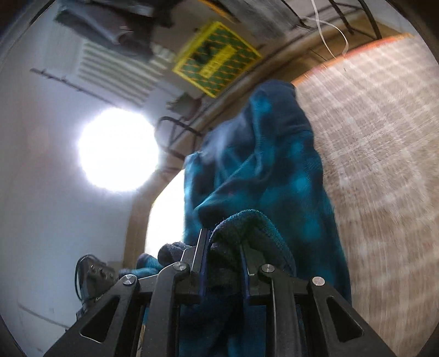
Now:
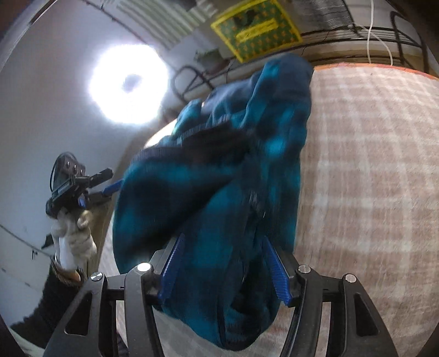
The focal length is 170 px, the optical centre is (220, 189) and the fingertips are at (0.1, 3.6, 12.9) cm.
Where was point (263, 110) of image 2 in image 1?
[273, 150]
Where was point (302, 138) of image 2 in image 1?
[320, 165]
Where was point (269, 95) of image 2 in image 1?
[272, 132]
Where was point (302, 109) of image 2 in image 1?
[307, 136]
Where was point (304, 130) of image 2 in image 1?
[318, 155]
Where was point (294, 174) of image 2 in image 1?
[325, 202]
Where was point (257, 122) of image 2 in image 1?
[273, 163]
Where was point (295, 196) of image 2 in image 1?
[335, 221]
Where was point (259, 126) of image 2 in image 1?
[276, 166]
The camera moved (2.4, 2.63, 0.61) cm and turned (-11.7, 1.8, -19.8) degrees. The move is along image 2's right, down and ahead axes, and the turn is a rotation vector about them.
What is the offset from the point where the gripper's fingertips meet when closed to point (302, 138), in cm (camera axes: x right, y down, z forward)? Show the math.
Same point in image 1: (320, 165)
Lens distortion: too large to triangulate
Estimated depth ≈ 14.3 cm
Right of the camera ≈ 7.8 cm
Down from the camera ≈ -4.9 cm
From the fingertips = (right, down, depth) - fingertips = (7.8, -4.9, 14.3) - (0.1, 3.6, 12.9) = (7.7, -8.5, 1.4) cm
If I closed now, would that point be between the fingertips? no
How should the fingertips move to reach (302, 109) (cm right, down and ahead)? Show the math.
Same point in image 1: (307, 136)
Lens distortion: noticeable, but triangulation still works here
Without the rotation = (307, 136) rotated by (11.7, -1.8, 19.8) degrees = (326, 132)
Parallax in x = 326 - 302 = 24 px
Pixels from centre = 326 - 220 = 106 px
Depth = (focal length * move right - pixels from centre * move ahead) / parallax = (170 * 2.4 - 106 * 0.61) / 24 = (408 - 64.66) / 24 = 343.34 / 24 = 14.3 cm
Right of the camera ≈ 8.2 cm
Down from the camera ≈ -8.1 cm
From the fingertips = (right, down, depth) - fingertips = (8.2, -8.1, 14.3) - (0.1, 3.6, 12.9) = (8.1, -11.7, 1.4) cm
If I closed now, would that point be between the fingertips? no
